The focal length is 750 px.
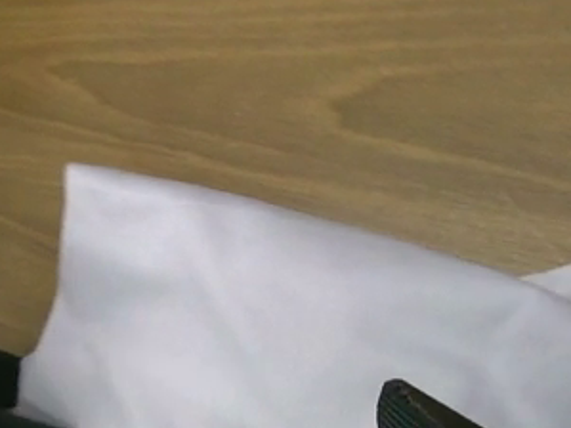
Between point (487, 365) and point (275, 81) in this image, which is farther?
point (275, 81)

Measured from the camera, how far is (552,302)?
22.7cm

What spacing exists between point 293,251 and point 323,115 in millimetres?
70

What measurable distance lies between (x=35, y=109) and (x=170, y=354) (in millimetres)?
201

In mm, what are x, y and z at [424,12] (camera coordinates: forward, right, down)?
(291, 49, -72)

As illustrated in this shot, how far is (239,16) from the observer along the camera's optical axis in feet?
1.124

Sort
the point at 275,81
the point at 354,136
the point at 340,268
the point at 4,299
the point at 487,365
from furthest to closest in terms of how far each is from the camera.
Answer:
the point at 4,299 → the point at 275,81 → the point at 354,136 → the point at 340,268 → the point at 487,365

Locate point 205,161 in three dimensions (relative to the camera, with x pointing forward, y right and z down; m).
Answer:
(0.331, -0.036, -0.023)

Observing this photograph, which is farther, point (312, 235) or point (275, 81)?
point (275, 81)

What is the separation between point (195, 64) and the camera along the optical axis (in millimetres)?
350

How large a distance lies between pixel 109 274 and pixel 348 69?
0.123 meters

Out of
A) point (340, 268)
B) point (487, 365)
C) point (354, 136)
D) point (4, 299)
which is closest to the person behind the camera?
point (487, 365)

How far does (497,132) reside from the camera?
0.863ft

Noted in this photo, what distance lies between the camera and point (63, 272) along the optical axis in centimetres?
31.6

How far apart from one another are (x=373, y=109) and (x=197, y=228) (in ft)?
0.260

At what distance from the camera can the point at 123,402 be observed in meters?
0.282

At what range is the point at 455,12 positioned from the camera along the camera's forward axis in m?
0.284

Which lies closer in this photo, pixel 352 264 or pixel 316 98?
pixel 352 264

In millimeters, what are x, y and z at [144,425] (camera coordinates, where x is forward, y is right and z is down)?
(273, -53, 79)

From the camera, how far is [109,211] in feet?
0.975

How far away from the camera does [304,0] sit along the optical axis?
1.062 feet

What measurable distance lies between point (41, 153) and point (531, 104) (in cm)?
25.3

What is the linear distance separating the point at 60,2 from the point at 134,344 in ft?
0.748
